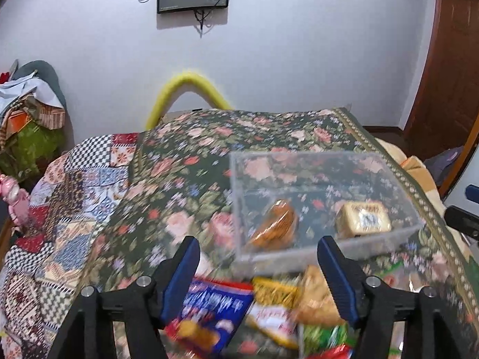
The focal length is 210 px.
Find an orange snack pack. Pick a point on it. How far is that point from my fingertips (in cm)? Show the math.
Where the fingertips would meet: at (259, 239), depth ≈ 13.1 cm
Orange snack pack: at (276, 225), depth ≈ 24.3 cm
Ahead = object depth - fingertip depth = 24.3 - 13.1 = 11.2 cm
Right of the fingertips ≈ 2.0 cm
Down from the fingertips ≈ 1.3 cm
Distance = √(ahead² + right² + down²) = √(11.2² + 2.0² + 1.3²) = 11.5 cm
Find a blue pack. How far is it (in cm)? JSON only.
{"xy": [211, 310], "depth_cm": 18.5}
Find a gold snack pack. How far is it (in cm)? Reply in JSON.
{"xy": [364, 220], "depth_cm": 26.7}
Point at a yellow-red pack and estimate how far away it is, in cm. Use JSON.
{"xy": [275, 306], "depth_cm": 20.1}
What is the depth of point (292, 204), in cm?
33.2
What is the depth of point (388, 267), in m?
0.250
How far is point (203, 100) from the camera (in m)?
1.273
